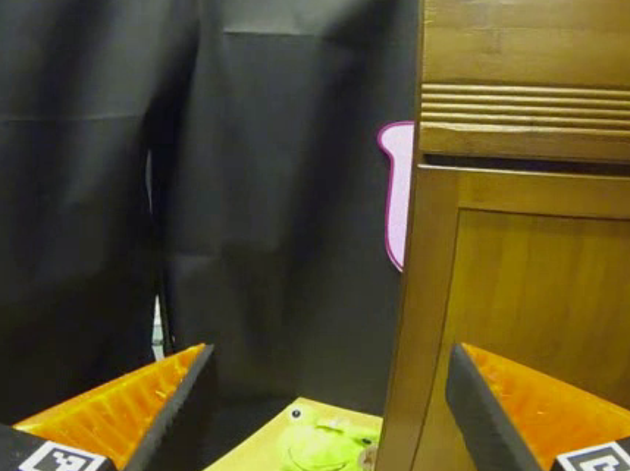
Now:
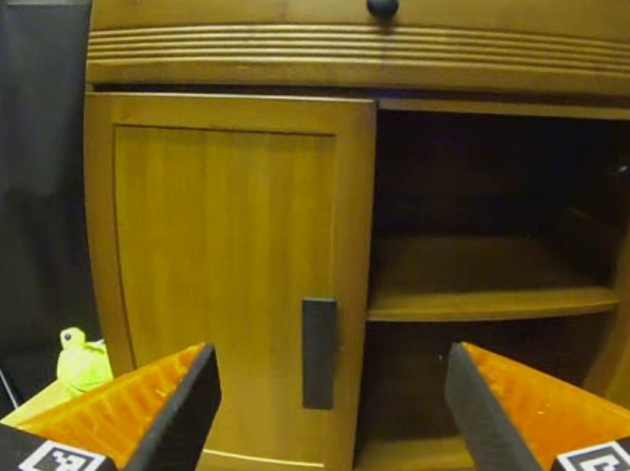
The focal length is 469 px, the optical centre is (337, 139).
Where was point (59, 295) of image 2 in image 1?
[265, 354]
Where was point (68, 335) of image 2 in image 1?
[295, 411]
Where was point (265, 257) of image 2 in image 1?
[624, 363]
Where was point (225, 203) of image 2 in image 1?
[596, 305]
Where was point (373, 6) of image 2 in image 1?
out of view
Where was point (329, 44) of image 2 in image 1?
out of view
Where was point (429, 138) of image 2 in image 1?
out of view
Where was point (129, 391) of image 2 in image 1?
on the gripper
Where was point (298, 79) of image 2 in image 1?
out of view
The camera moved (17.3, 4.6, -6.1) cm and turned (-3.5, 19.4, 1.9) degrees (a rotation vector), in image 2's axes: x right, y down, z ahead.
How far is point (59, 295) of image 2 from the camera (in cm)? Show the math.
Match in image 1: (265, 354)
Lens distortion: too large to triangulate
Depth by eye ~ 70.3 cm
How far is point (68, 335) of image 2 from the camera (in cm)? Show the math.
Match in image 1: (295, 411)
Lens distortion: too large to triangulate
Depth by eye ~ 53.3 cm
